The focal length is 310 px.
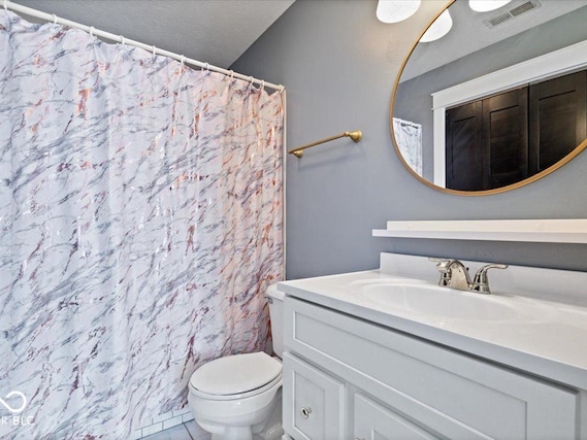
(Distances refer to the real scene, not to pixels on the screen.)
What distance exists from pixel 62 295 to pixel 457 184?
1.67 metres

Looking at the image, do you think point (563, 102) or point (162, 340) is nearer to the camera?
point (563, 102)

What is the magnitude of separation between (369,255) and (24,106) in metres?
1.60

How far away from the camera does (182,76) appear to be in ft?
5.31

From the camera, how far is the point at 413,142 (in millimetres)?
1221

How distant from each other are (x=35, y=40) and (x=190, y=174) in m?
0.83

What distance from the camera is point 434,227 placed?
3.63ft

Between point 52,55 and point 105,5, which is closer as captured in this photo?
point 52,55

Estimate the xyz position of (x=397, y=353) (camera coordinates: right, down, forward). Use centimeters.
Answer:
(22, 28, 65)

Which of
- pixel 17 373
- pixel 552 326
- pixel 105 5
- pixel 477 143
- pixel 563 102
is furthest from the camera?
pixel 105 5

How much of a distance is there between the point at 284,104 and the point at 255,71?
1.71 feet

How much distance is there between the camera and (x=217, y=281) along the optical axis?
1.73m

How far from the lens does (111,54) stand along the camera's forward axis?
56.3 inches

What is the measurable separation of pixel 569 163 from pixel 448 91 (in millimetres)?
459

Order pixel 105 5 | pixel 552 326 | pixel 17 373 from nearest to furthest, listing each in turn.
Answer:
1. pixel 552 326
2. pixel 17 373
3. pixel 105 5

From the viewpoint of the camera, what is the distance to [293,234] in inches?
74.5

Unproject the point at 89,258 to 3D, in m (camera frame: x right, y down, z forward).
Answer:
(-0.93, 0.17, 1.38)

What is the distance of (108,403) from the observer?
143cm

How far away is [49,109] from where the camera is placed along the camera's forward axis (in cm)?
130

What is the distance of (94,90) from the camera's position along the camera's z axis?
1393mm

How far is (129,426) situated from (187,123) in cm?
156

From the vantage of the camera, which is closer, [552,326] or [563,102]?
[552,326]

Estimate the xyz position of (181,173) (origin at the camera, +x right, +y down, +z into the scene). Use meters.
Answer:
(-0.60, -0.25, 1.62)
